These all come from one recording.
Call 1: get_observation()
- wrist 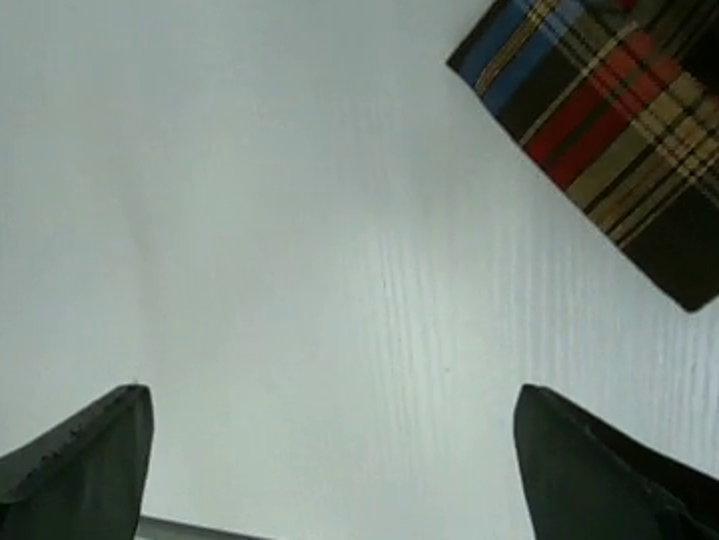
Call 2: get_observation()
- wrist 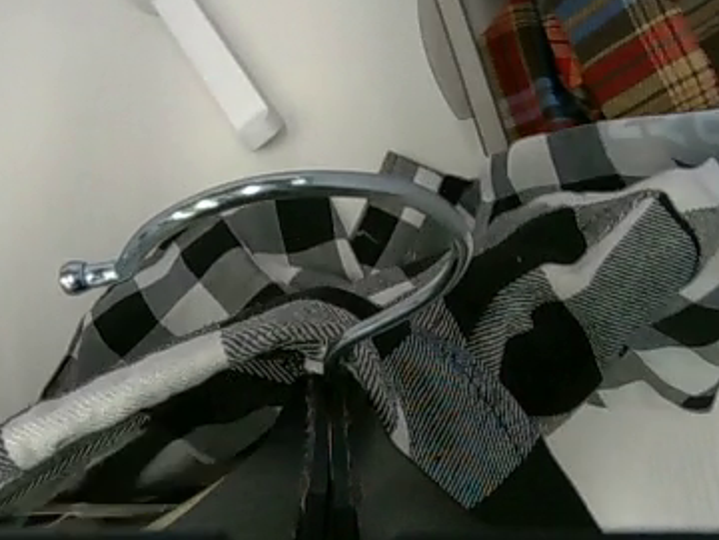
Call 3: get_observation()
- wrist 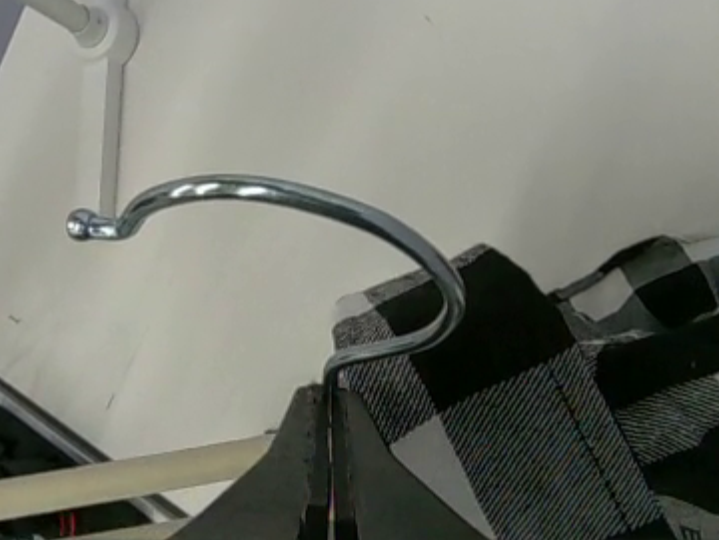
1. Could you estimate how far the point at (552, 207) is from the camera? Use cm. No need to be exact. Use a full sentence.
In this image, the depth of the point at (552, 207) is roughly 54 centimetres.
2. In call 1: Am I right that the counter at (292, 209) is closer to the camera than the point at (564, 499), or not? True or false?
false
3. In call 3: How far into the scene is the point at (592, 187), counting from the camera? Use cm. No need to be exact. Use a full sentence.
The distance between the lens and the point at (592, 187) is 53 centimetres.
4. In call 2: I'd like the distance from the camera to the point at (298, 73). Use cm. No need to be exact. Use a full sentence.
The camera sees the point at (298, 73) at a depth of 59 centimetres.
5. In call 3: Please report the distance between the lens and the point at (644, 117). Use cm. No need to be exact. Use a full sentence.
The distance from the camera to the point at (644, 117) is 53 centimetres.
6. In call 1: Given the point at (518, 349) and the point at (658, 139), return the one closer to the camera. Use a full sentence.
The nearer to the camera, of the point at (518, 349) and the point at (658, 139), is the point at (658, 139).
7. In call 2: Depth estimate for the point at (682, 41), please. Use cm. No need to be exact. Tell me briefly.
The point at (682, 41) sits 39 centimetres from the camera.
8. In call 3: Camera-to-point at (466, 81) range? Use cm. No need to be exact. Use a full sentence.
The distance between the camera and the point at (466, 81) comes out to 57 centimetres.
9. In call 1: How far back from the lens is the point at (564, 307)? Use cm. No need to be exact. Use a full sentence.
Judging by eye, the point at (564, 307) is 29 centimetres from the camera.
